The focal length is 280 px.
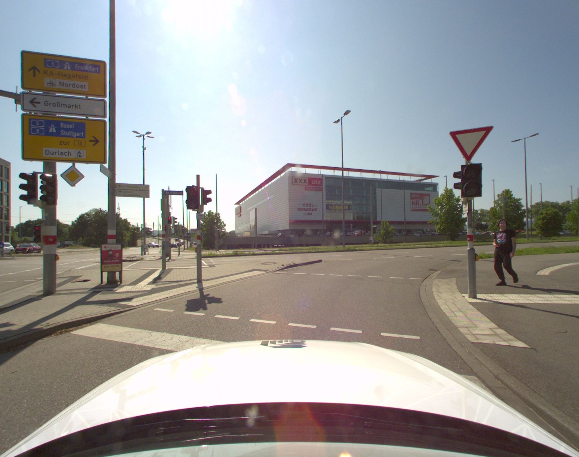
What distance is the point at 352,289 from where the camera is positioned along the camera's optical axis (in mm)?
7696

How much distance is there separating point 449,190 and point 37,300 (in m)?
60.9

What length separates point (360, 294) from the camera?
7.02 m

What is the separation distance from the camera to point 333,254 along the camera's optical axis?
66.7 feet

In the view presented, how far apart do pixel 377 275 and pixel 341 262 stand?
4258 mm

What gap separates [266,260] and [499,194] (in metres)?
63.9

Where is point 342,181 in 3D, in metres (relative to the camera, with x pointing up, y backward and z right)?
(4.18, -25.38, 4.71)

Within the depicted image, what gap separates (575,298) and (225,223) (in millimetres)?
53734

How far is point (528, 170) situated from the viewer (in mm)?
33236

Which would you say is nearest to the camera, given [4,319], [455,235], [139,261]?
[4,319]

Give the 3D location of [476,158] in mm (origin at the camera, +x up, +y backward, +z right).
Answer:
(1561, -6473, 4235)

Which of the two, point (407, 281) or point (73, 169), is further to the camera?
point (407, 281)

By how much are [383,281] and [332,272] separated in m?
2.44

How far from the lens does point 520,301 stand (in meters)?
5.92

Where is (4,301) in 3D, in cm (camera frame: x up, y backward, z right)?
(-172, -623, -677)

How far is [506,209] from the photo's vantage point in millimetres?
57642

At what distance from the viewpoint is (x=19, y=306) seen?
5766 mm

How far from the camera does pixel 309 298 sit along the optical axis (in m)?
6.53

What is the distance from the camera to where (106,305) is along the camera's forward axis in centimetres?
572

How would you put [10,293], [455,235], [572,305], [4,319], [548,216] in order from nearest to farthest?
[4,319]
[572,305]
[10,293]
[455,235]
[548,216]

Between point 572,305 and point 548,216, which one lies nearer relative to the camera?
point 572,305

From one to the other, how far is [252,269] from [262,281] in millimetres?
2739

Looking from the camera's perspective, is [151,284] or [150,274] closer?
[151,284]
